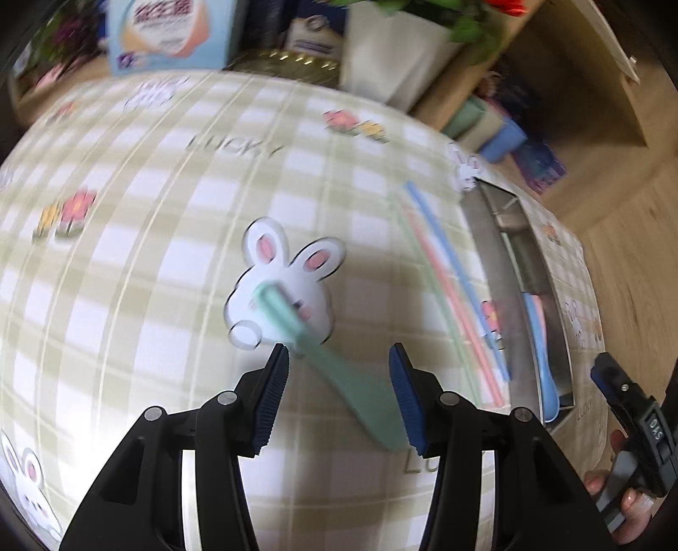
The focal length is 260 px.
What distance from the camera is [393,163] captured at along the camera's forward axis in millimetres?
266

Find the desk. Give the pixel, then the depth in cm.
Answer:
(148, 254), 14.6 cm

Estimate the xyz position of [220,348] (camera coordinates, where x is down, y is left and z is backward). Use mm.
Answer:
(40, 70, -142)

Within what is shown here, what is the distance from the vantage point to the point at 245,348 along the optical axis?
0.483ft

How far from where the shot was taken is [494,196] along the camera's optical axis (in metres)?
0.28

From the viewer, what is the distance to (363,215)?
21.8cm

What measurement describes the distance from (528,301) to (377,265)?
179mm

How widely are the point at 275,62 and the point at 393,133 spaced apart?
304mm

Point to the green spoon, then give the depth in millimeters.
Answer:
(335, 365), 161 millimeters

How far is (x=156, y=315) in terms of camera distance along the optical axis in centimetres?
13.5

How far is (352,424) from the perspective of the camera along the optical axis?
0.15 metres

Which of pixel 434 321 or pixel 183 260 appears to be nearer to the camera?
pixel 183 260

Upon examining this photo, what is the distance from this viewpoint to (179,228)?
0.529 feet

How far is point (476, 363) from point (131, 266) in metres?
0.28

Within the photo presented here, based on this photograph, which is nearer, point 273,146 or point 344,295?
point 344,295

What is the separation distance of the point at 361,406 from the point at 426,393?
0.09 meters

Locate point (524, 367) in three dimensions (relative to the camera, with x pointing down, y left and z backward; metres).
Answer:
(0.079, -0.172, -0.185)

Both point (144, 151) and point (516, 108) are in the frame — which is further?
point (516, 108)

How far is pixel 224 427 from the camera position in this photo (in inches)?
2.36
